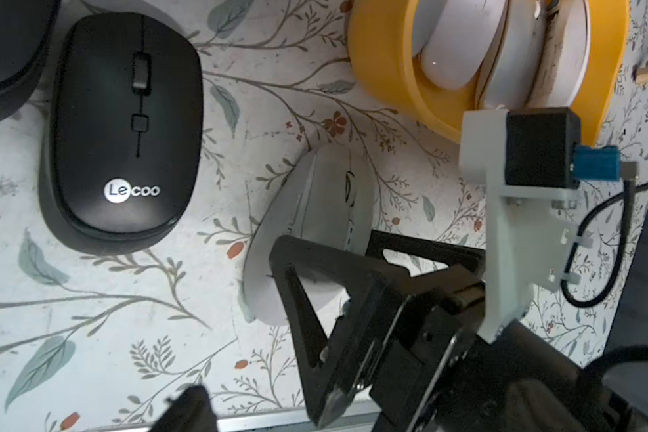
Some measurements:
Q: To find the black mouse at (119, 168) in a copy of this photo rotated 180 degrees, should you look on the right or left?
A: right
Q: Would cropping away the left half of the photo leave the black mouse in it?
A: no
